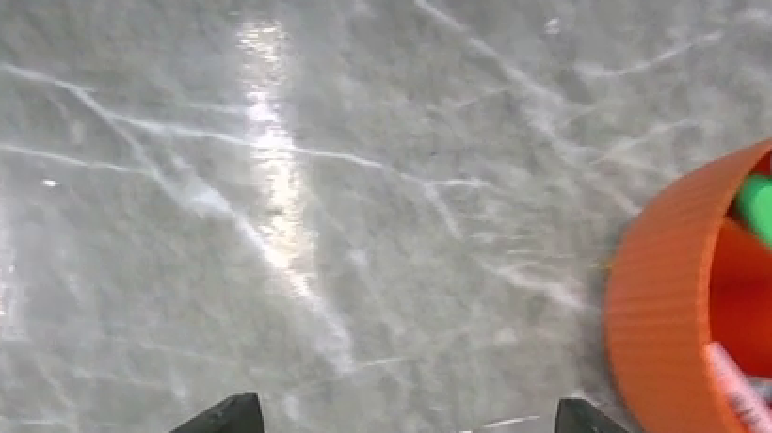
What side-to-side motion aligns the claw with the round orange organiser located at (693, 279)?
Roughly 9.7 centimeters to the right.

How far should I advance the hand so its fingertips are level with the round orange organiser located at (693, 279)?
About 9.6 centimeters.

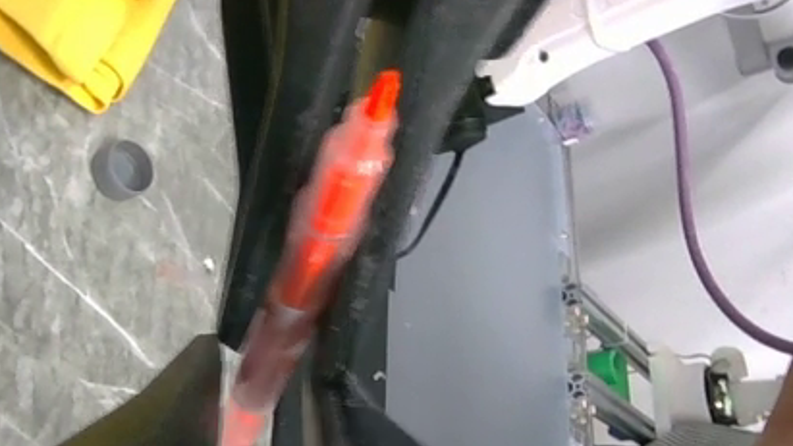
What side-to-side motion aligns the claw with the orange marker located at (357, 155)?
Roughly 1.4 centimeters to the right.

